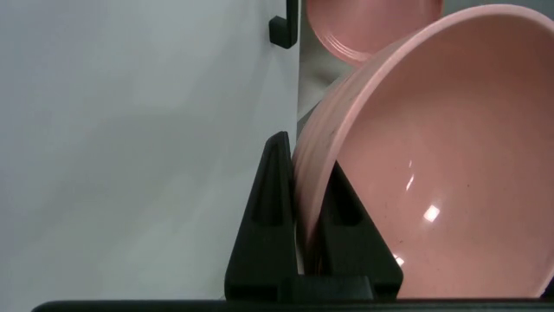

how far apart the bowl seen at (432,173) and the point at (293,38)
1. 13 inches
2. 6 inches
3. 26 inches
2
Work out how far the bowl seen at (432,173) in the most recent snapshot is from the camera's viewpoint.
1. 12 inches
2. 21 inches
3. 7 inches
3
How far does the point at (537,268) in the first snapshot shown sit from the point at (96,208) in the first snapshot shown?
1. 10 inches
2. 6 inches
1
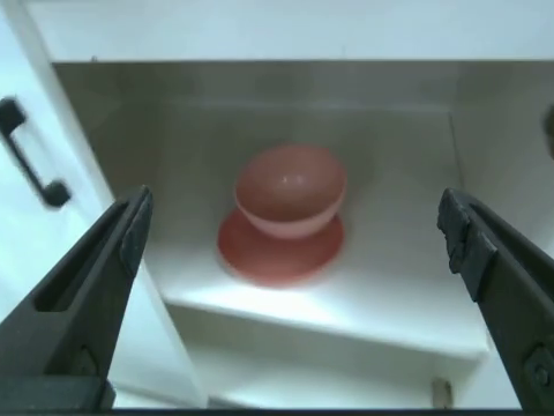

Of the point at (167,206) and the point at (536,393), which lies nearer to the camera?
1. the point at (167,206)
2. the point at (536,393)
2
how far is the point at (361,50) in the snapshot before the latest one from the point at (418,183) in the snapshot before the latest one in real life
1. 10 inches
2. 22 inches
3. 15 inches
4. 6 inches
1
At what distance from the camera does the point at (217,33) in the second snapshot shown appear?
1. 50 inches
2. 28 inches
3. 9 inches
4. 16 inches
3
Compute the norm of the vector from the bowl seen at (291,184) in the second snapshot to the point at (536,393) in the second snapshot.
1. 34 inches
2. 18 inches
2
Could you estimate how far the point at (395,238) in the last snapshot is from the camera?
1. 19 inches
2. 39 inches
1
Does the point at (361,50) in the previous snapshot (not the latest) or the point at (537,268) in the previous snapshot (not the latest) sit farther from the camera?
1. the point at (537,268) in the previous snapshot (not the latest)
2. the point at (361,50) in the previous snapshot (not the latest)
2
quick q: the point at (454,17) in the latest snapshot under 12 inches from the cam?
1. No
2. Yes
2
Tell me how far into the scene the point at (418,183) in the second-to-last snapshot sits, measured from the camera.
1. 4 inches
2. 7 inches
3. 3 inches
2
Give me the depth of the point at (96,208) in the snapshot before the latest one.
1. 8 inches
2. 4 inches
1
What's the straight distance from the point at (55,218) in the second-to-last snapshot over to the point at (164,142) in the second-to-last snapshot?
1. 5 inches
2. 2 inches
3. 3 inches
3
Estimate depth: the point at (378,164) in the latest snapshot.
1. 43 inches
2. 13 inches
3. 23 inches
3
